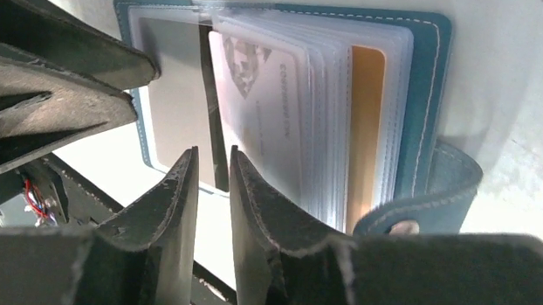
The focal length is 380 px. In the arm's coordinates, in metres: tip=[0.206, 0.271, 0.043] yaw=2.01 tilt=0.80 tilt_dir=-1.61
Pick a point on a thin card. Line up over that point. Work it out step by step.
Thin card: pixel (256, 72)
Where the gripper would land: (233, 143)
Offset right in the picture ≈ 0.014 m
Offset up in the picture ≈ 0.039 m
Picture right, in the arm's axes = (cos(yaw), sin(yaw)) = (cos(2.01), sin(2.01)) = (-0.425, 0.905)
Picture up, in the arm's axes = (-sin(yaw), cos(yaw)) = (-0.905, -0.425)
Move = offset right × picture right + offset up × picture up = 0.014 × (-0.425, 0.905) + 0.039 × (-0.905, -0.425) = (-0.041, -0.004) m
Goal = tip + move = (0.206, 0.271) + (-0.041, -0.004) = (0.165, 0.267) m
Length of the move = √((-0.041)² + (-0.004)²) = 0.041 m
Already lined up (within 0.02 m)? 0.041 ≥ 0.02, so no
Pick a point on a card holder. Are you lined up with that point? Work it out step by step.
Card holder: pixel (438, 173)
Where the gripper would land: (233, 143)
Offset right in the picture ≈ 0.072 m
Offset up in the picture ≈ 0.014 m (as if seen from straight overhead; perspective puts the point's pixel below the landing spot)
Picture right, in the arm's axes = (cos(yaw), sin(yaw)) = (cos(2.01), sin(2.01)) = (-0.425, 0.905)
Picture up, in the arm's axes = (-sin(yaw), cos(yaw)) = (-0.905, -0.425)
Move = offset right × picture right + offset up × picture up = 0.072 × (-0.425, 0.905) + 0.014 × (-0.905, -0.425) = (-0.043, 0.059) m
Goal = tip + move = (0.206, 0.271) + (-0.043, 0.059) = (0.163, 0.330) m
Length of the move = √((-0.043)² + 0.059²) = 0.073 m
Lined up (within 0.02 m)? 0.073 ≥ 0.02, so no
